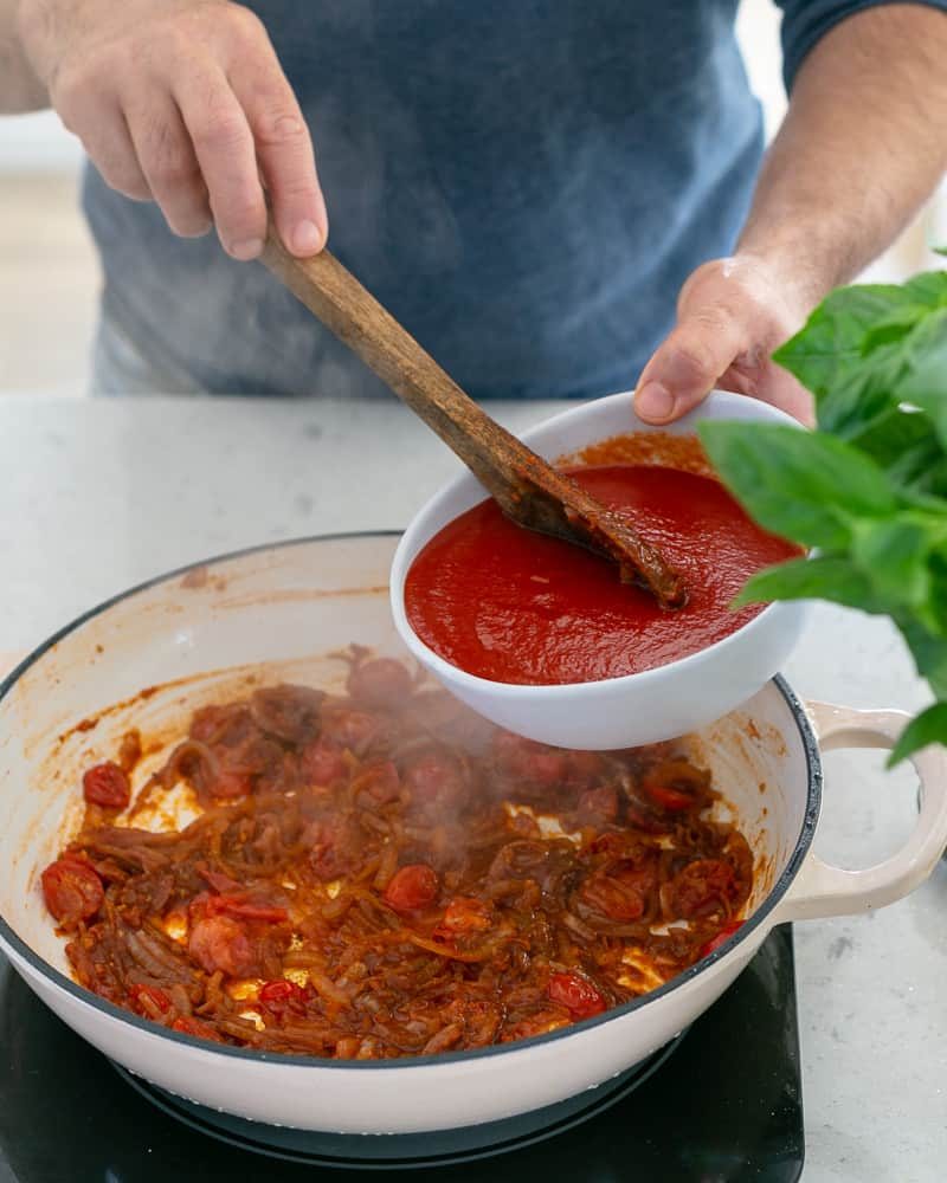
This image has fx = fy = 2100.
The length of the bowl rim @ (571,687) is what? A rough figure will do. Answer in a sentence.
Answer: That's around 16 cm.
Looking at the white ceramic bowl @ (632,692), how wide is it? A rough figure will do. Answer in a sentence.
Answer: I'd put it at 15 cm.
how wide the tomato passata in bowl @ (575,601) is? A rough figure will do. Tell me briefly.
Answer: Maybe 15 cm.
